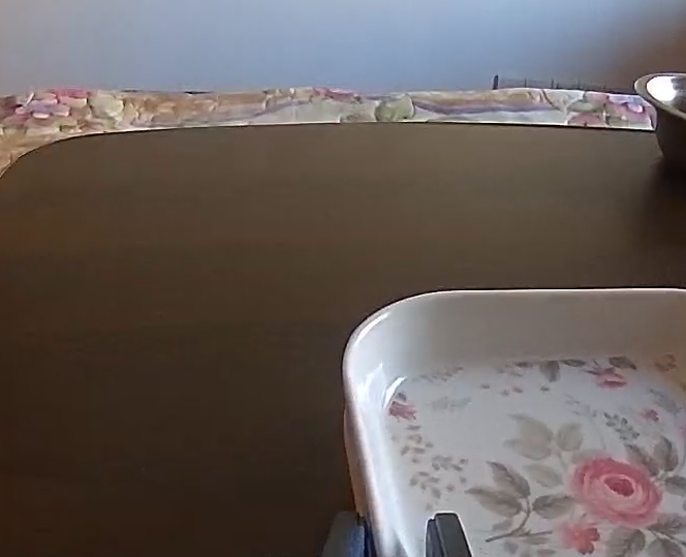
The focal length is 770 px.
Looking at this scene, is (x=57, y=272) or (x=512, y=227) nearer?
(x=57, y=272)

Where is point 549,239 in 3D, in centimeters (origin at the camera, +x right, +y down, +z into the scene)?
(9.1, -1.8, 33.4)

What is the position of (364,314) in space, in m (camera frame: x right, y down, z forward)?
(0.008, 0.013, 0.279)

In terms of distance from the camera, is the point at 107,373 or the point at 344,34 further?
the point at 344,34

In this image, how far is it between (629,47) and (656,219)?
1.980 m

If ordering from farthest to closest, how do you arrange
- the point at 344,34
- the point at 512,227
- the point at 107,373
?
the point at 344,34 > the point at 512,227 > the point at 107,373

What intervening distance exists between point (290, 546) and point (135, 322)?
12.0cm

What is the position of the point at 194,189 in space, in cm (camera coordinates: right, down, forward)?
(-7.3, -4.4, 37.5)

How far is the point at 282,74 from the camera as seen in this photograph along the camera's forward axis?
81.79 inches

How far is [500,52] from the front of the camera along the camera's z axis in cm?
209.0

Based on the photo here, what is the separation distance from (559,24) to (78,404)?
210.1 cm

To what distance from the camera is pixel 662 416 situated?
0.203 metres

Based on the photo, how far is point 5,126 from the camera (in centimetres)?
116.7

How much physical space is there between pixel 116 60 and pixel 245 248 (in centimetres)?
188.1

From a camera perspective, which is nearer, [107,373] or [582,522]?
[582,522]

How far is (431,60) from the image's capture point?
82.38 inches

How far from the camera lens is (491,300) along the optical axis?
216 mm

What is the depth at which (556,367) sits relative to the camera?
0.219 metres

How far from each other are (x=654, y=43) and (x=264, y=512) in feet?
7.397

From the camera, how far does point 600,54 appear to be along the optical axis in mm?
2105

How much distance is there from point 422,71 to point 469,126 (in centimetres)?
172.2

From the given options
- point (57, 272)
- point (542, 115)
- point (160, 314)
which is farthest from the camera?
point (542, 115)

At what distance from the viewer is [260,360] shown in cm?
25.4
